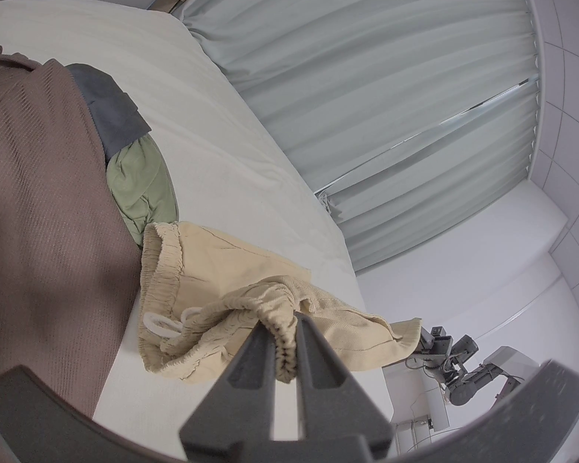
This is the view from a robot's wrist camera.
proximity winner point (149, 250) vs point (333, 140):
point (149, 250)
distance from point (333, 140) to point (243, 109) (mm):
607
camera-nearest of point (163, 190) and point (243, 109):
point (163, 190)
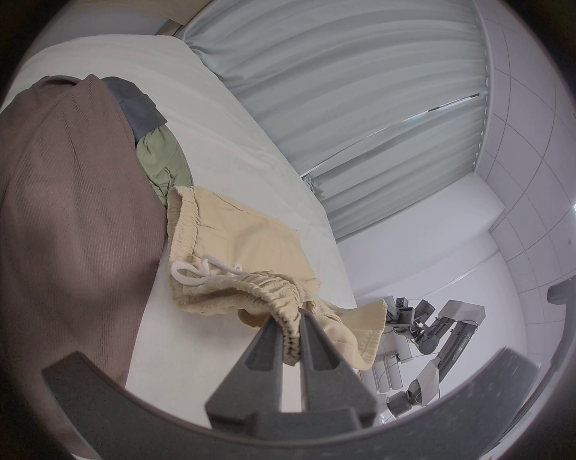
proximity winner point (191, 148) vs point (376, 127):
point (191, 148)
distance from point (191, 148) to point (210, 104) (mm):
319
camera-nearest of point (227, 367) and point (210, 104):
point (227, 367)
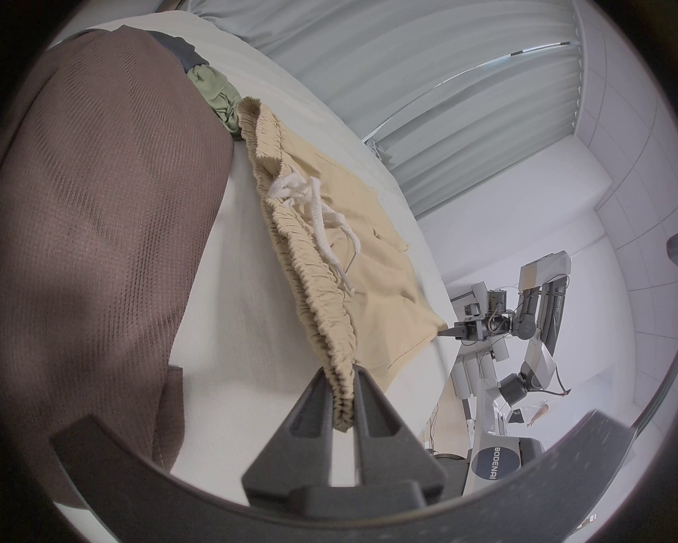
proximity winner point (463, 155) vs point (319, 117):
point (319, 117)
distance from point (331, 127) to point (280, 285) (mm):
722
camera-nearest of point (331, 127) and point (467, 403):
point (331, 127)
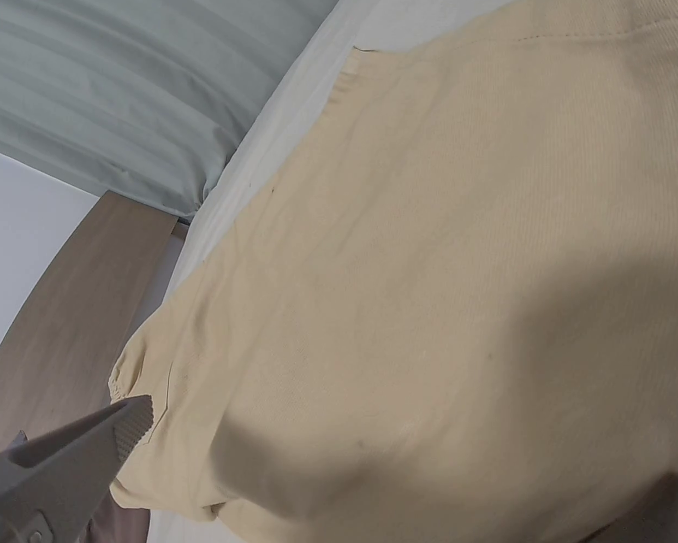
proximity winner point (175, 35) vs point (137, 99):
point (175, 35)
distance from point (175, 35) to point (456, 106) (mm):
1111
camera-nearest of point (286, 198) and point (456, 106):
point (456, 106)
